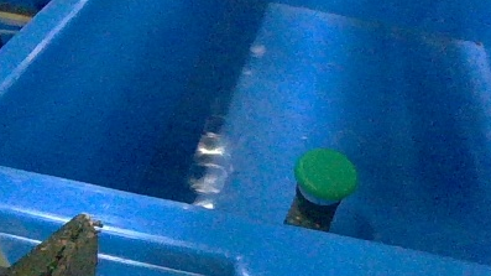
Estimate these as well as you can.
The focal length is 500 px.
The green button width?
3.7 centimeters
